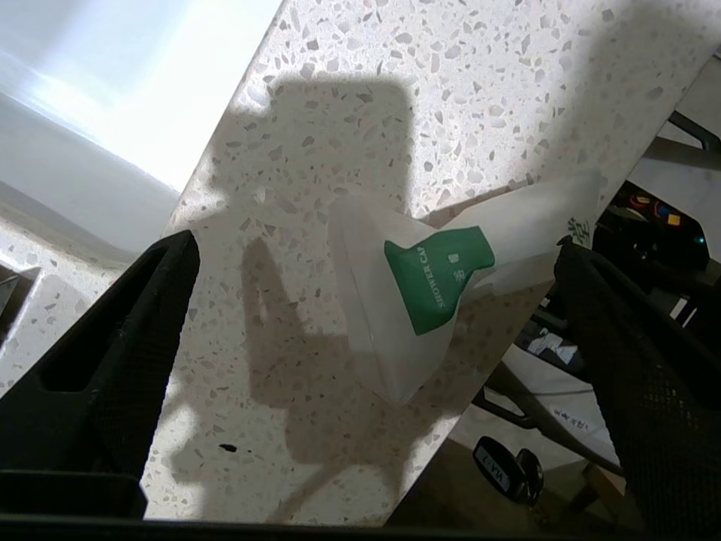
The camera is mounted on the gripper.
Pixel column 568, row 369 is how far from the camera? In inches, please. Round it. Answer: I'd say 35 inches.
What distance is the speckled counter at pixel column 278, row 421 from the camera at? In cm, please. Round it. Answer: Around 18 centimeters.
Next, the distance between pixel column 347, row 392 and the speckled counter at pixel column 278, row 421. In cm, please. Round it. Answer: ~3 centimeters
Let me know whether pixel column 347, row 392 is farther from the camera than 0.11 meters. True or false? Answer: True
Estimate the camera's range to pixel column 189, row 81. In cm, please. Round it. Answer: Maybe 26 centimeters.
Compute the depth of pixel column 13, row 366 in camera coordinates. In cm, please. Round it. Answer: Looks like 17 centimeters.
